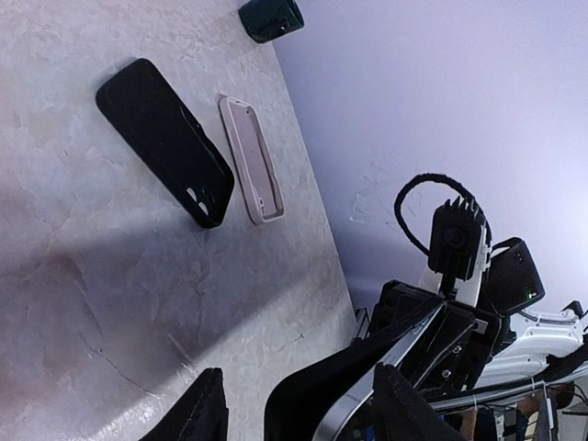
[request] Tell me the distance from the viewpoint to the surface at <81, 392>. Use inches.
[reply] 5.1 in
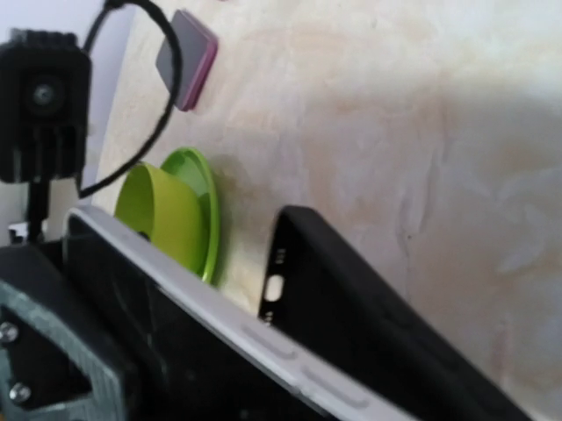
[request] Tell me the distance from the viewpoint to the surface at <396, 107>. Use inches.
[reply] 8.0 in
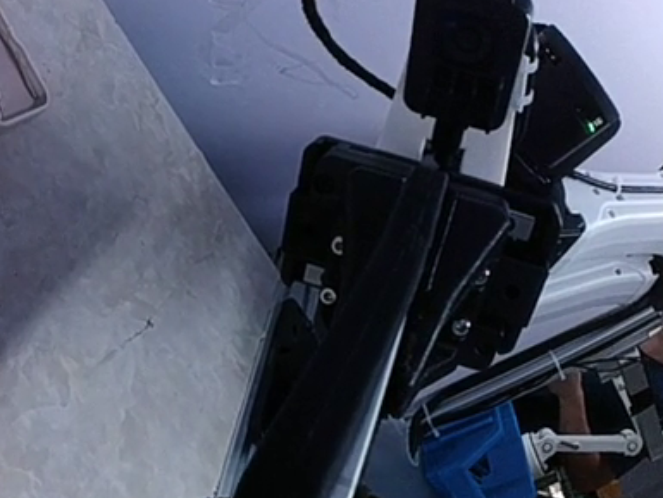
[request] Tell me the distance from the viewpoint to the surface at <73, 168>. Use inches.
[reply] 14.0 in
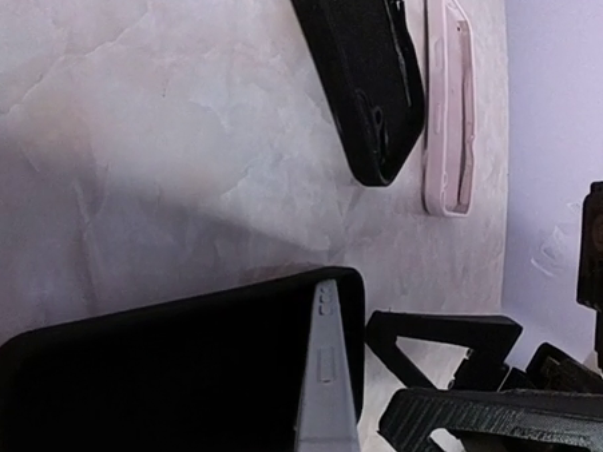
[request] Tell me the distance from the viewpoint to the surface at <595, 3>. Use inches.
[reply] 19.2 in
